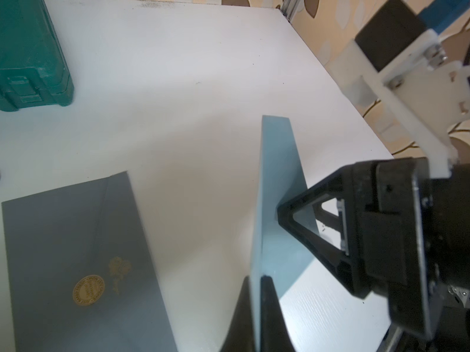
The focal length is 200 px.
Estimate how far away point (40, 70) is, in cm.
21.3
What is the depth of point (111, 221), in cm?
22.4
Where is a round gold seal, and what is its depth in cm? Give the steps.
Location: (89, 287)
Opposite edges: (79, 281), (97, 299)
Size in the image = sqrt((97 - 79)**2 + (299 - 281)**2) = 25 px
Real size ~ 2.5 cm
Distance = focal length * real size / size in the image = 200 * 2.5 / 25 = 20.0 cm
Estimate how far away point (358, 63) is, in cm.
11.8
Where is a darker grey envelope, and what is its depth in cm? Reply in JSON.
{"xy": [74, 231], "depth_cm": 20.9}
